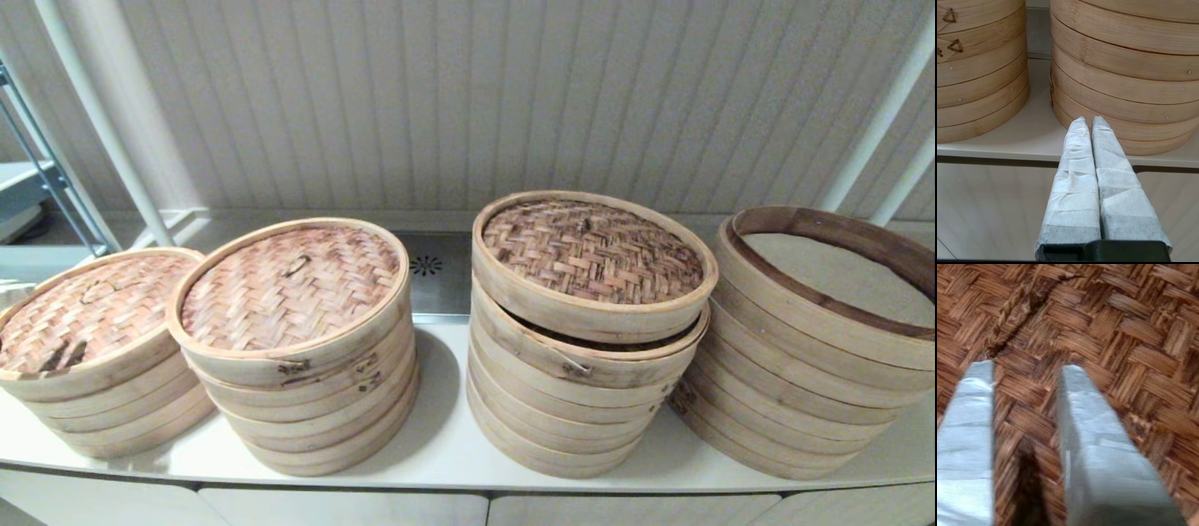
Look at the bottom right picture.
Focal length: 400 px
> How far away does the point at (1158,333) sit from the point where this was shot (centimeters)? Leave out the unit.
22.3
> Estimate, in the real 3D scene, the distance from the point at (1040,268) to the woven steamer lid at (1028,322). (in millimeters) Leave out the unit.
39
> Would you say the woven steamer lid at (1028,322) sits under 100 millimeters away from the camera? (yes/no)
No.
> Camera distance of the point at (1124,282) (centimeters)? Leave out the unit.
23.6
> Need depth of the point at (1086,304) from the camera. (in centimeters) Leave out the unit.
22.9
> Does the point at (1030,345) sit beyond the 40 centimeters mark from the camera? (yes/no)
No.
